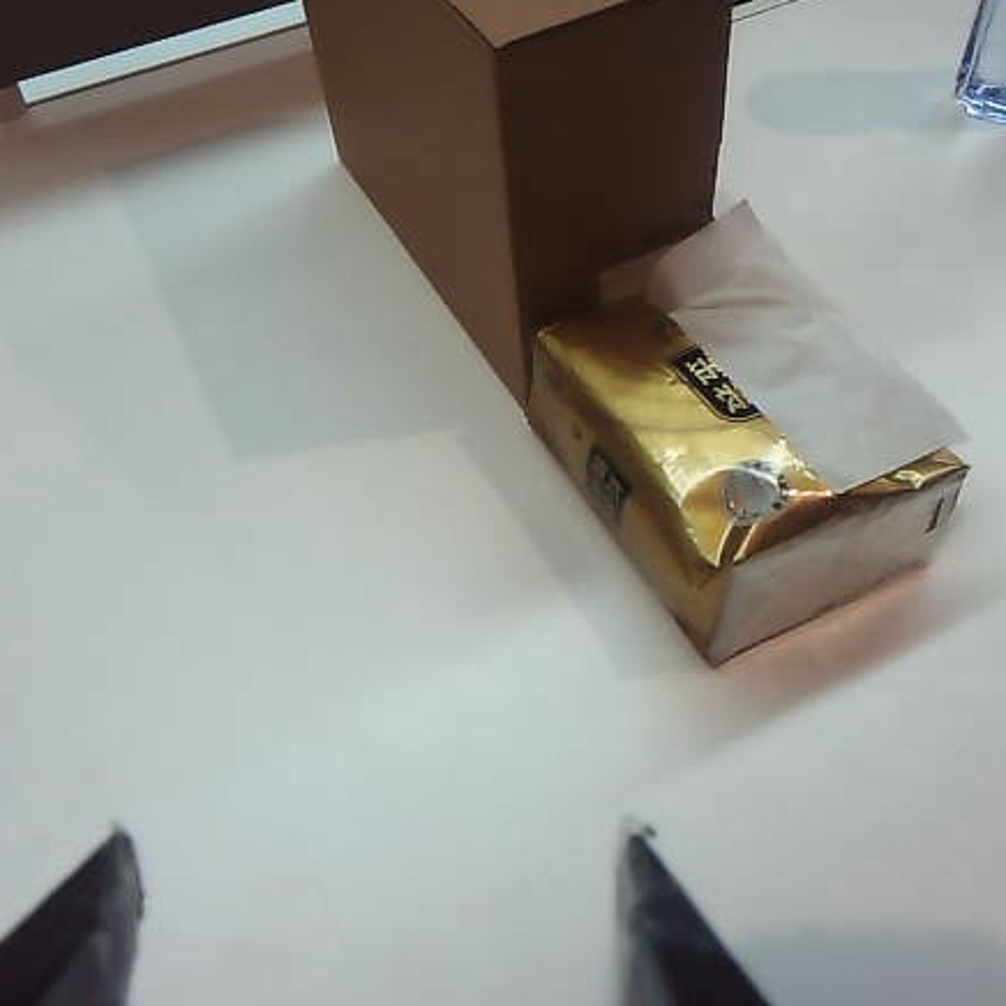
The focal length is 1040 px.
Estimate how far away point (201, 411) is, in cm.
47.7
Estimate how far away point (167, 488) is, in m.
0.447
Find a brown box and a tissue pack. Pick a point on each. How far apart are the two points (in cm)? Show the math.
Brown box: pixel (520, 49), depth ≈ 32.9 cm
Tissue pack: pixel (716, 508), depth ≈ 34.5 cm
Offset across the image ≈ 15.9 cm
Depth offset = 34.5 - 32.9 = 1.6 cm
Straight-line distance = √(offset across the image² + depth offset²) = √(15.9² + 1.6²) = 16.0 cm
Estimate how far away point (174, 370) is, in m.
0.497
